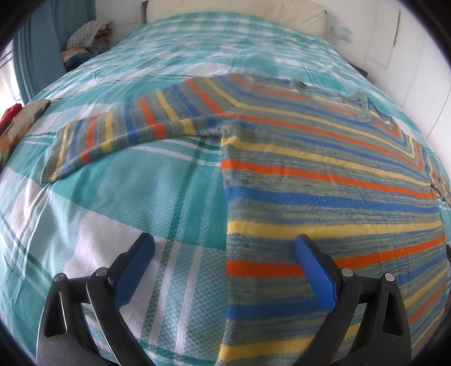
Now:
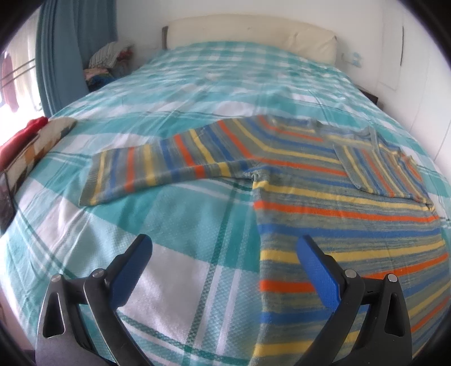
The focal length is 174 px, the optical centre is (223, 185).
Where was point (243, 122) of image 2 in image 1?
[216, 80]
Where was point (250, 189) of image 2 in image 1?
[218, 148]
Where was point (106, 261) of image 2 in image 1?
[62, 241]
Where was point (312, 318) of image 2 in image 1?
[297, 310]
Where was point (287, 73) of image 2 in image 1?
[271, 41]
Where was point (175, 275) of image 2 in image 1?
hidden
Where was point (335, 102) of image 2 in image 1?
[321, 68]
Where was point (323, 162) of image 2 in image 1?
[307, 120]
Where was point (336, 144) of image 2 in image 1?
[321, 105]
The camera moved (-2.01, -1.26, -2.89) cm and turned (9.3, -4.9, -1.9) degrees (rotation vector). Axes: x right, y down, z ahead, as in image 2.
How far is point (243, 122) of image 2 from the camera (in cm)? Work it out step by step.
In image 1: (216, 80)
Lens distortion: too large to triangulate
Depth by eye ≈ 27.9 cm
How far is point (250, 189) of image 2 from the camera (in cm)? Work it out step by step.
In image 1: (218, 148)
Lens distortion: small
With the camera's turn undone = (218, 148) rotated by (-9.3, 4.9, 1.9) degrees = (234, 177)
Disparity in x = 234 − 250 = -16 px
Pixels from centre = 234 − 223 = 11 px
Depth = (focal length × move right − pixels from centre × move ahead) / disparity = (174 × (-2.01) − 11 × (-2.89)) / (-16) = (-349.74 − (-31.79)) / (-16) = -317.95 / (-16) = 19.9 cm
